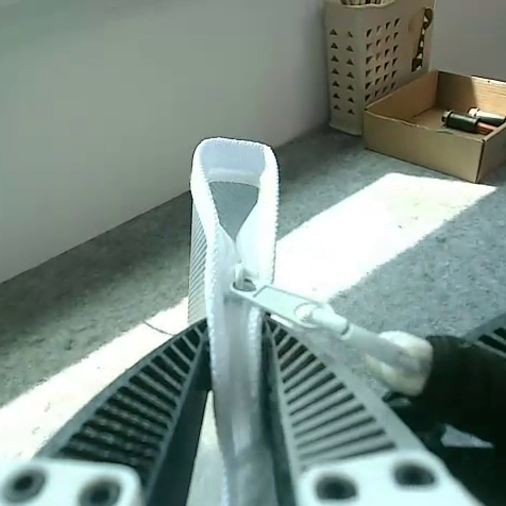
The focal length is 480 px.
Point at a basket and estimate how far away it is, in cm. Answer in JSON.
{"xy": [373, 58], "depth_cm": 57.4}
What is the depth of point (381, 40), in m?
0.563
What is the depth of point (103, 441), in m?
0.088
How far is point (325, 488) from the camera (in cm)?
7.4
